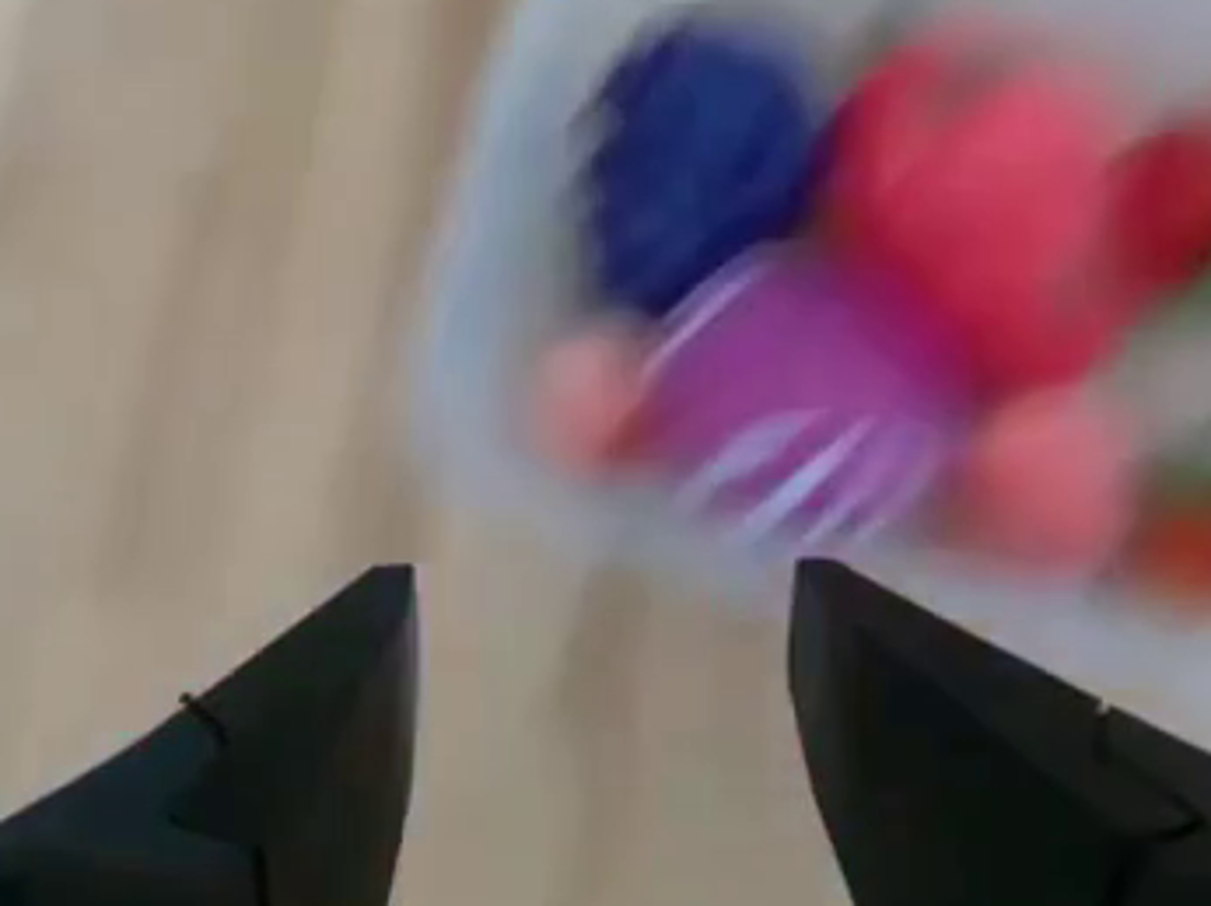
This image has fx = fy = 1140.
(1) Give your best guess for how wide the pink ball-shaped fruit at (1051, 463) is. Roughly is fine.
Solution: It's about 0.03 meters across.
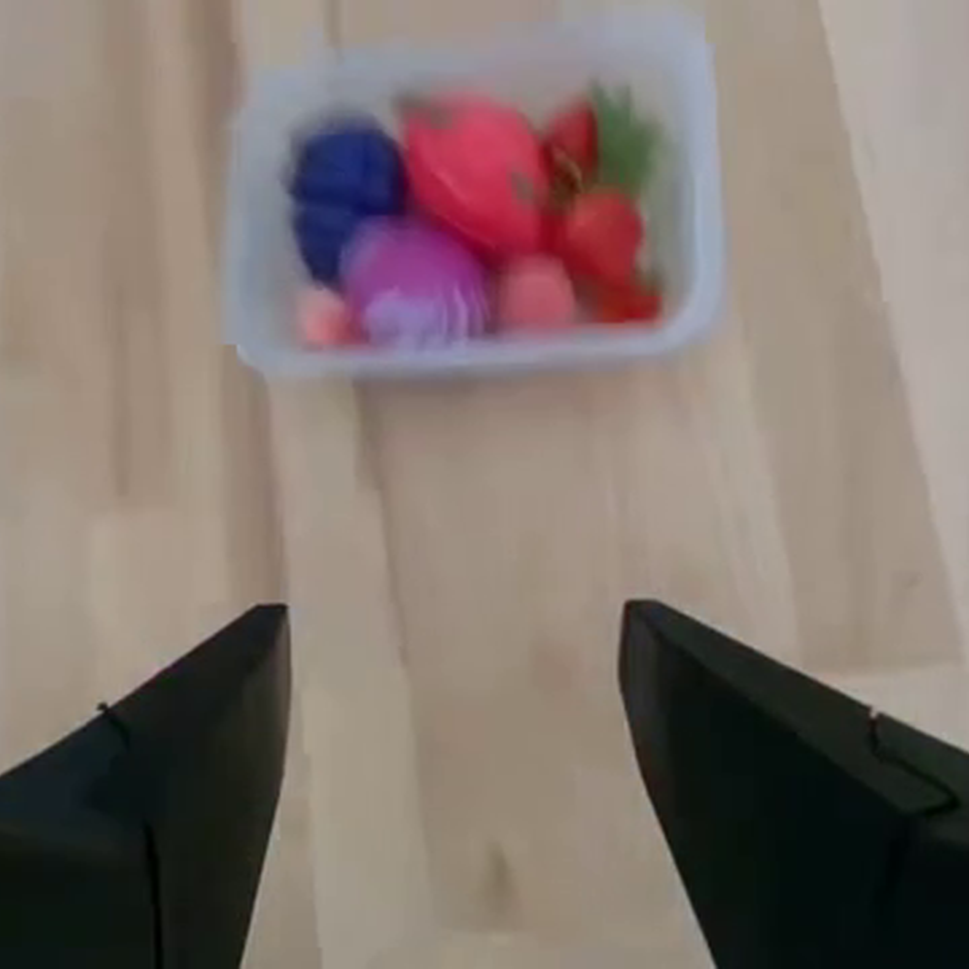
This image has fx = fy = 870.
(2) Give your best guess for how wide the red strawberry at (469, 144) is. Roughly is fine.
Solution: It's about 0.05 meters across.
